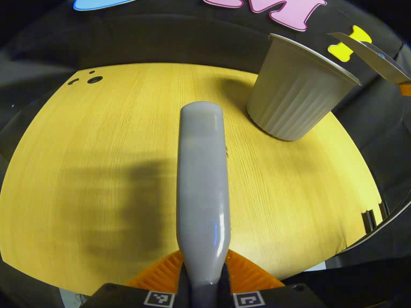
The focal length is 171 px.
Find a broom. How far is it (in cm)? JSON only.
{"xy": [203, 191], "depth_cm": 10.8}
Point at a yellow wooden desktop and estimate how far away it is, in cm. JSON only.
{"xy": [77, 159], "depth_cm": 24.4}
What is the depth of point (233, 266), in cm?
10.4
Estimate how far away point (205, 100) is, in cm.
37.4
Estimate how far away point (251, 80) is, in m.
0.488
